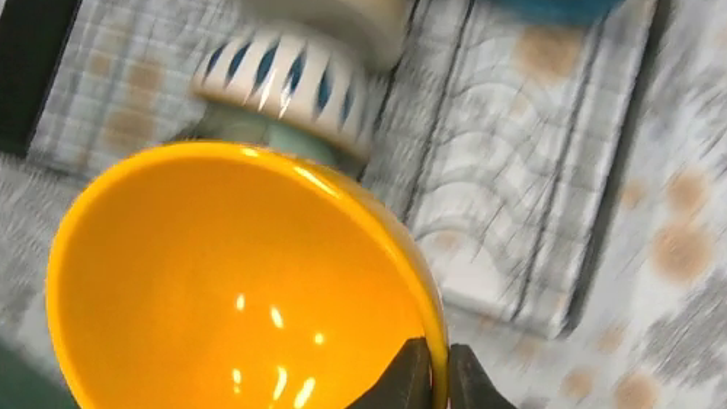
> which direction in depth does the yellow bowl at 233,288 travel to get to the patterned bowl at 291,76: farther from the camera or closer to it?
farther
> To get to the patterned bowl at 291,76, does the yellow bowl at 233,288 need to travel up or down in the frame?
up
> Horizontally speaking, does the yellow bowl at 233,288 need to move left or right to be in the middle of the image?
right
